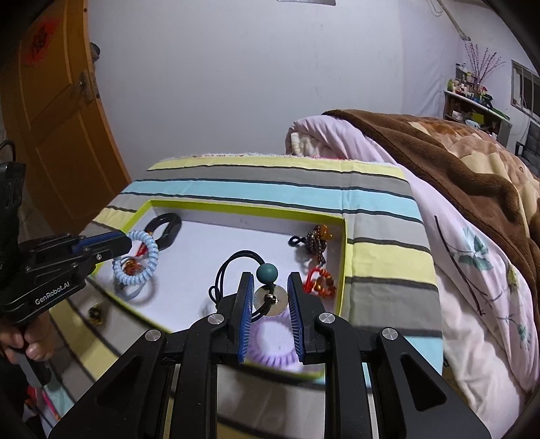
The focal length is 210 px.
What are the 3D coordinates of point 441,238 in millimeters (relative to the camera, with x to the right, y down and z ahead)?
(297, 20, 266)

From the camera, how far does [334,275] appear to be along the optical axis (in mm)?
189

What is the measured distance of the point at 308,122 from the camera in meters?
0.595

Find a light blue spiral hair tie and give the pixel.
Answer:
(137, 260)

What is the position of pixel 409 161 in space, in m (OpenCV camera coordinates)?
(0.358, -0.166, 0.422)

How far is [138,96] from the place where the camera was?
884 mm

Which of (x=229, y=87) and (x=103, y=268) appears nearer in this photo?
(x=103, y=268)

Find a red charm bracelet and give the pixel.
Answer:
[319, 282]

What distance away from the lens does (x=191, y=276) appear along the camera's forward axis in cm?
21.2

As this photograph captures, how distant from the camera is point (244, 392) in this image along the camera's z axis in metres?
0.124

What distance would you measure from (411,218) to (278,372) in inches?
9.59

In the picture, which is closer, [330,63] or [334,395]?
[334,395]

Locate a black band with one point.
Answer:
(165, 226)

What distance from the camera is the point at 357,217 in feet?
0.804

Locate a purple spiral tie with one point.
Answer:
(270, 348)

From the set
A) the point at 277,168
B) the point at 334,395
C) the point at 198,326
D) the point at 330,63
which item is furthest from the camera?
the point at 330,63

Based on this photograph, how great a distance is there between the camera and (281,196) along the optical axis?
11.83 inches

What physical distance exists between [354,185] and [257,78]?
109.8 centimetres

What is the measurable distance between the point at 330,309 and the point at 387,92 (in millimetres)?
1714

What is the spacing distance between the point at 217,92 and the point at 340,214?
3.782 ft

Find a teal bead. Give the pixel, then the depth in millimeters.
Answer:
[267,272], 123 millimeters

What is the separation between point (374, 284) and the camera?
0.571 feet
